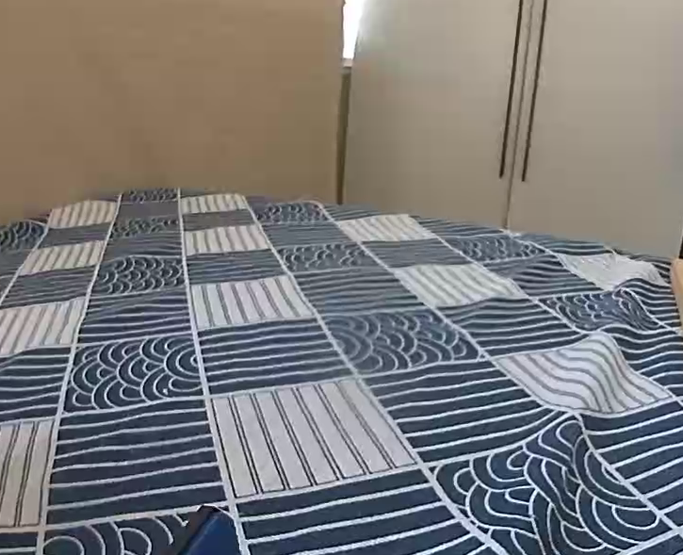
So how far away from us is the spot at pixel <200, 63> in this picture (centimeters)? Along the camera's viewing axis, the spot at pixel <200, 63> is 78.7 cm out.
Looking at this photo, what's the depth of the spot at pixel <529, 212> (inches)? The distance between the lens and the spot at pixel <529, 212> is 60.2 in.
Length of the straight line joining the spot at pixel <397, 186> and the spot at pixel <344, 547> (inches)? Taking depth into account, the spot at pixel <397, 186> and the spot at pixel <344, 547> are 60.3 in apart.
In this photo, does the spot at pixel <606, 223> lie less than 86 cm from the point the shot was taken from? no
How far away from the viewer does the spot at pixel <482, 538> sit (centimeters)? Along the camera's viewing axis, the spot at pixel <482, 538> is 17.3 cm out.
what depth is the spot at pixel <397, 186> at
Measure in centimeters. The spot at pixel <397, 186> is at a depth of 165.7 cm.
